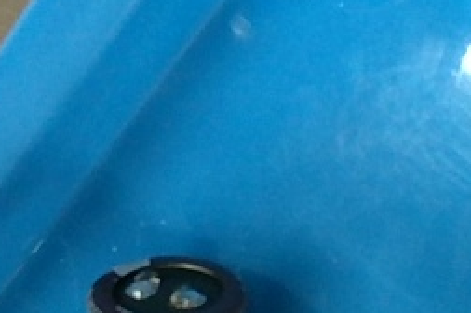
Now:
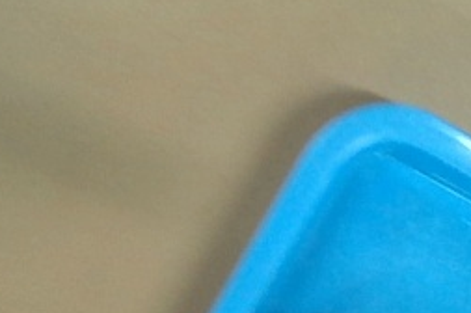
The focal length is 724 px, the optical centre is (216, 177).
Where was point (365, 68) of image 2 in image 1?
out of view
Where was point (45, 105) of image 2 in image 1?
out of view
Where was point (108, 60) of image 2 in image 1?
out of view
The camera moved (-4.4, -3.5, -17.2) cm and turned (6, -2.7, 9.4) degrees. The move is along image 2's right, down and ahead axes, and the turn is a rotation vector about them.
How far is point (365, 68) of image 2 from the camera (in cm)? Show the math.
In image 1: out of view, so can't triangulate
Estimated depth: about 30.4 cm
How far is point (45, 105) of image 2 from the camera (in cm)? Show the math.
In image 1: out of view, so can't triangulate
Estimated depth: about 32.1 cm
